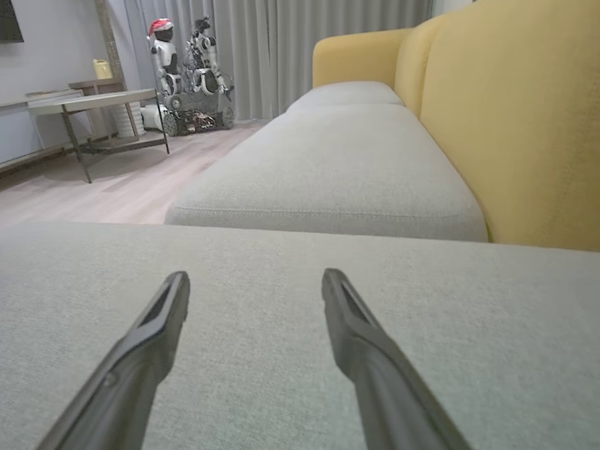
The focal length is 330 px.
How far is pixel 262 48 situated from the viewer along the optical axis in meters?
3.490

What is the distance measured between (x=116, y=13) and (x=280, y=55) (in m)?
1.771

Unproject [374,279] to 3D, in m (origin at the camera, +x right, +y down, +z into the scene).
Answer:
(0.062, 0.047, 0.288)

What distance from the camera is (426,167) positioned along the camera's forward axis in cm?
66.1

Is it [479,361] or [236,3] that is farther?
[236,3]

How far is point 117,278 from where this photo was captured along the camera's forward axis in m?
0.291

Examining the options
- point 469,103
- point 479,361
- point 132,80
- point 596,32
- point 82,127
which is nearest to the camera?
point 479,361

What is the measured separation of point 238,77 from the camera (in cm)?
362.4

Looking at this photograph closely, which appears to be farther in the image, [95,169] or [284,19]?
[284,19]

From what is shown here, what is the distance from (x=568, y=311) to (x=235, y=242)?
11.44 inches

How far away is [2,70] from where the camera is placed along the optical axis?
215.0 centimetres

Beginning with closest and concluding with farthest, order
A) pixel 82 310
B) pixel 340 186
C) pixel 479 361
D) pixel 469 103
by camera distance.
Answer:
pixel 479 361, pixel 82 310, pixel 340 186, pixel 469 103

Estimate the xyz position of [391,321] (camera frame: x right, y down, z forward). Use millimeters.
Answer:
(63, 68, 235)

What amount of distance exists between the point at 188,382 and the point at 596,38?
1.695 ft

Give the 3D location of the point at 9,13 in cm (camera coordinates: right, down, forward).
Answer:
(-205.9, -152.7, 212.1)

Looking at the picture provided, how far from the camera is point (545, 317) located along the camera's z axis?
245mm

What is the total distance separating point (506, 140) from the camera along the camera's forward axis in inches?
21.88

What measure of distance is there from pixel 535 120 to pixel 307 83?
11.095 feet

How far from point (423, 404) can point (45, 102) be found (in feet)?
9.208

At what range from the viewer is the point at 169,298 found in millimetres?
89

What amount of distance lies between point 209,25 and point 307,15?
0.942 m

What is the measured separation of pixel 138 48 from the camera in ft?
11.876

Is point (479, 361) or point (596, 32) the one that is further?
point (596, 32)
